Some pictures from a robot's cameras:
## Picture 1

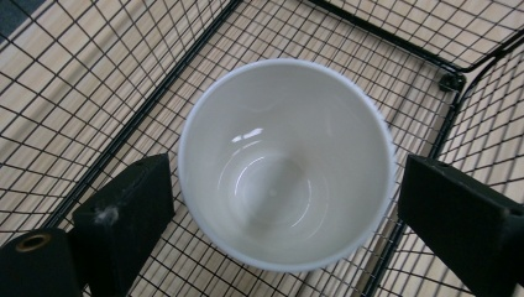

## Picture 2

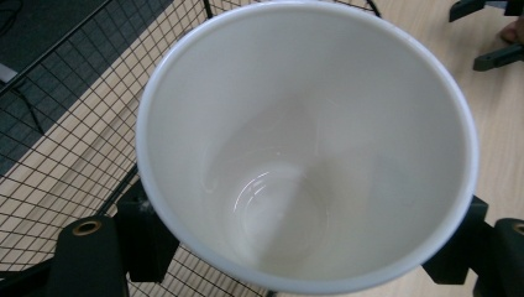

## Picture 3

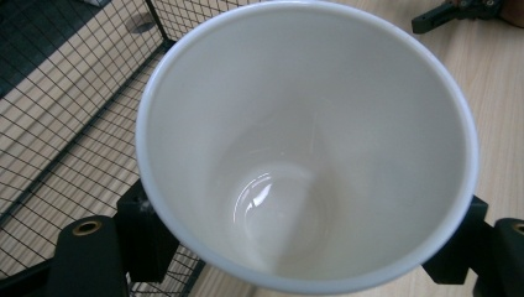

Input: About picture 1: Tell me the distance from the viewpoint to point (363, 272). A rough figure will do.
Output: About 7 inches.
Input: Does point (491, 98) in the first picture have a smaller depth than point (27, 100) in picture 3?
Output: Yep.
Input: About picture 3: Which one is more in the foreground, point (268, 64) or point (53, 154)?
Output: Point (268, 64).
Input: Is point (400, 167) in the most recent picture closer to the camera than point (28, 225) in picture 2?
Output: Yep.
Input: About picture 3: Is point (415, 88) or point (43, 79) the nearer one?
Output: Point (415, 88).
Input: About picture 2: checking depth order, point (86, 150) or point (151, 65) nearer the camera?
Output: Point (86, 150).
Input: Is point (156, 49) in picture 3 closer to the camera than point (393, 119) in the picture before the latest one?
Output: Nope.
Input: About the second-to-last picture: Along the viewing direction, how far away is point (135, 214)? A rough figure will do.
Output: About 3 inches.
